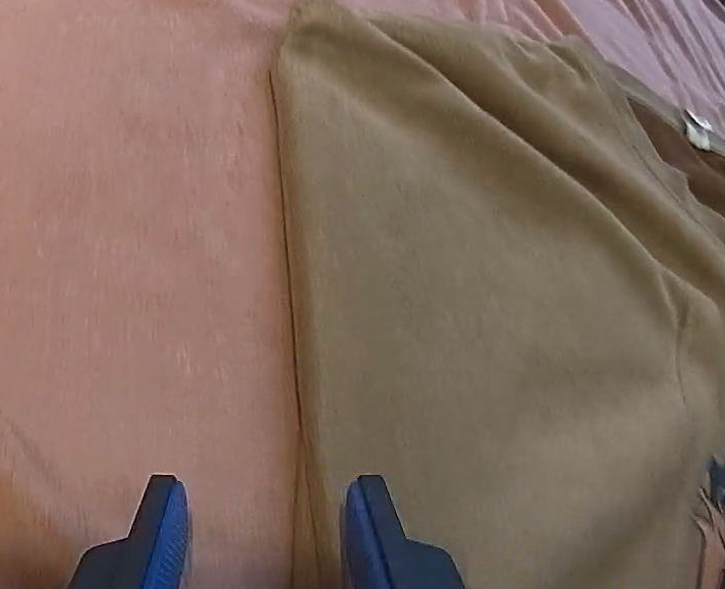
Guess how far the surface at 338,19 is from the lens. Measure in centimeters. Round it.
21 centimeters
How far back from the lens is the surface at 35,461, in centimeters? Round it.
11 centimeters
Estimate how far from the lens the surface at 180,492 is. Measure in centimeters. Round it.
11 centimeters
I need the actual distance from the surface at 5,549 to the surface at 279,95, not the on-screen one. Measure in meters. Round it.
0.15 meters
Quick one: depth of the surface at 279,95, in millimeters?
186 millimeters
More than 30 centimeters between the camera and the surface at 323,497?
nope
